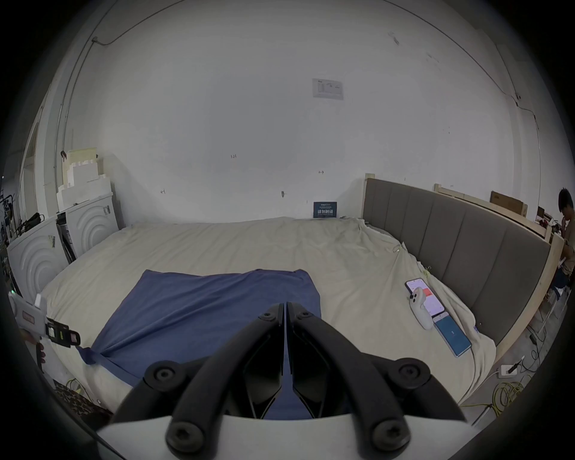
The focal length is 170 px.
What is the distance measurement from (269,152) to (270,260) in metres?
0.772

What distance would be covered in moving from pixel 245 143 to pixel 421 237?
3.788 feet

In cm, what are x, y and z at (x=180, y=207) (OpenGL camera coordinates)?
(-85.7, 18.7, -118.1)

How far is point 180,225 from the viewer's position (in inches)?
43.88

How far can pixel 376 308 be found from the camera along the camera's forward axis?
0.405 meters

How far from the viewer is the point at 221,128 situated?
99.9 cm

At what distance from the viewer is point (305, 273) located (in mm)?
558

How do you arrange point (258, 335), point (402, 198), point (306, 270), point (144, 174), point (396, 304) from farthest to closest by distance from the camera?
point (144, 174), point (402, 198), point (306, 270), point (396, 304), point (258, 335)

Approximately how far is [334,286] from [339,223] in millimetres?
626

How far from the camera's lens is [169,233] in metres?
0.941

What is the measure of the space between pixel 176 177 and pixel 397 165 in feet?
5.755

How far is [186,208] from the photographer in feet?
3.898

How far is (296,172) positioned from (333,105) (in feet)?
1.882

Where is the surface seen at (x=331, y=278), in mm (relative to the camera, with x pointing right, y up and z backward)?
(149, -162, -549)

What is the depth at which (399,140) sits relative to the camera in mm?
1050

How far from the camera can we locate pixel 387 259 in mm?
617

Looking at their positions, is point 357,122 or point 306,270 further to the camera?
point 357,122

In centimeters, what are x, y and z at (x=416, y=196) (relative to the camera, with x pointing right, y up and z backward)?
(54.7, 14.7, -58.4)

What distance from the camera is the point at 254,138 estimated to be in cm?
104.3

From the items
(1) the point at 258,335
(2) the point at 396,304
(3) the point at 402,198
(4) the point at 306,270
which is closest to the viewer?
(1) the point at 258,335

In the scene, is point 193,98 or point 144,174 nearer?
point 193,98

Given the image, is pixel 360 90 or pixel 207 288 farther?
pixel 360 90

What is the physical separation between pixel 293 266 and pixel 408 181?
127.1 centimetres
